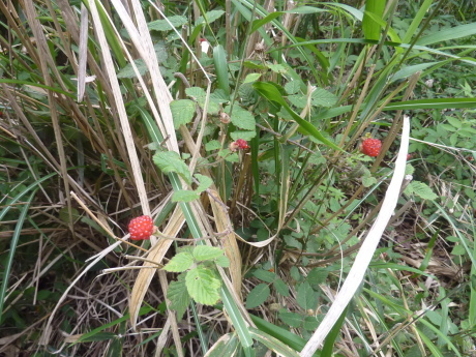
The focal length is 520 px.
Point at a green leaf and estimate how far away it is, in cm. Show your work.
Position in the image: (302, 123)
Edges: (256, 82), (341, 150)
Span in pixels = √((341 - 256)² + (150 - 82)²) = 109 px
True span ≈ 9.5 cm
Distance = focal length × true span / span in pixels = 520 × 9.5 / 109 = 45.3 cm
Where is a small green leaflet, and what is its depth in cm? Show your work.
Position in the image: (178, 296)
Edges: (178, 276), (179, 319)
Span in pixels = √((179 - 178)² + (319 - 276)²) = 43 px
True span ≈ 3.3 cm
Distance = focal length × true span / span in pixels = 520 × 3.3 / 43 = 39.9 cm
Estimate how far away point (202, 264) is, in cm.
39.0
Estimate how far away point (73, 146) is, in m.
0.59
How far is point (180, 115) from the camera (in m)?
0.44
